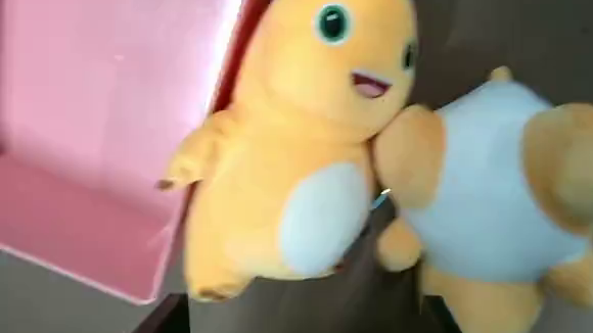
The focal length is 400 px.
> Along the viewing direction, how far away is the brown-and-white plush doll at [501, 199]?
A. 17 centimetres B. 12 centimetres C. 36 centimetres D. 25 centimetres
D. 25 centimetres
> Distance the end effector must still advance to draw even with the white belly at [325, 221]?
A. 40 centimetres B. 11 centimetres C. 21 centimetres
B. 11 centimetres
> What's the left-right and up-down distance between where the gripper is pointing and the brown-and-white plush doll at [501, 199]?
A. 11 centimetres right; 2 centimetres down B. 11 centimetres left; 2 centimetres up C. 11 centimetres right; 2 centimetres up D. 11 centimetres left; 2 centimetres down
C. 11 centimetres right; 2 centimetres up
